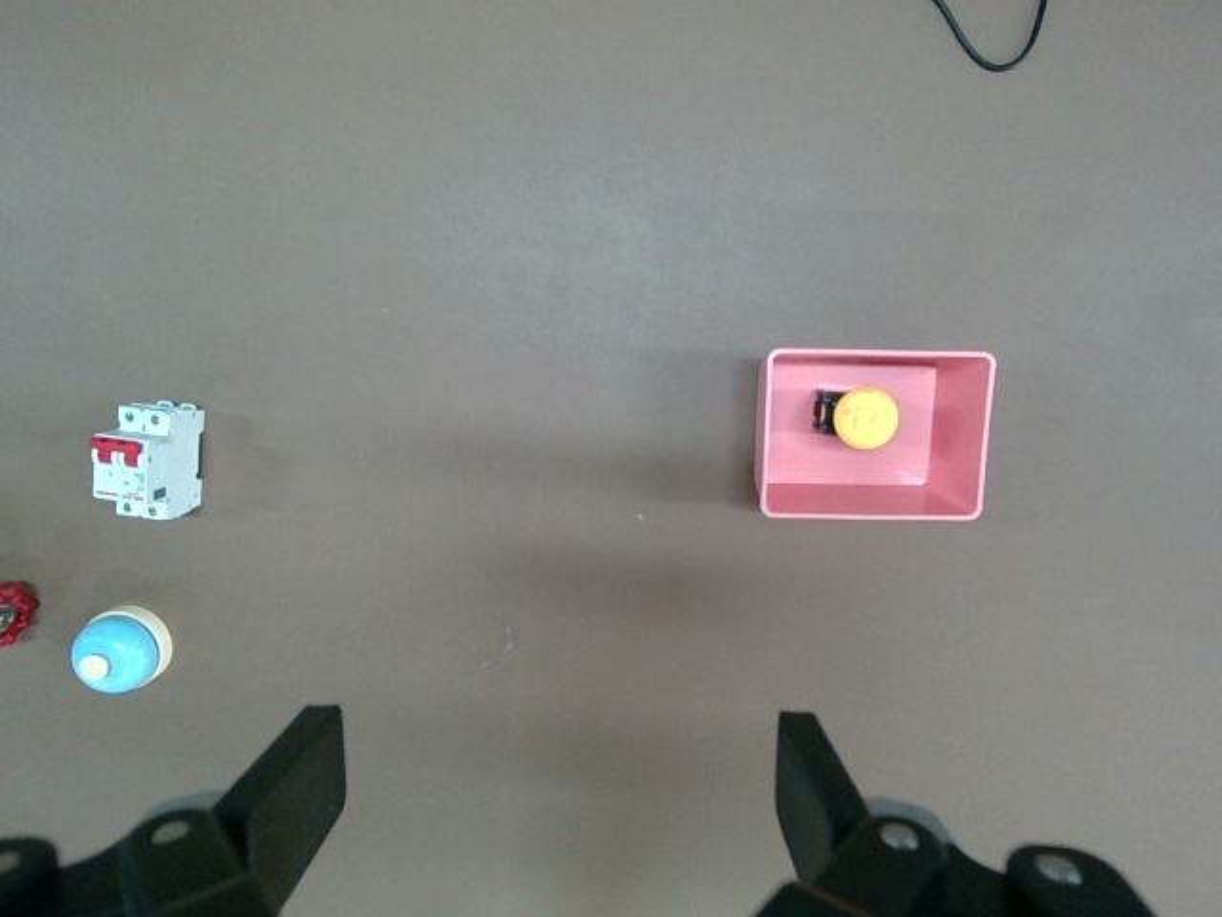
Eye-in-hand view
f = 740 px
Jaw opening for the yellow button?
Options: 39 mm | 83 mm | 178 mm
Answer:
39 mm
how far apart the pink box at pixel (927, 476) and the yellow button at pixel (867, 415)
Options: 224 mm | 119 mm
Answer:
119 mm
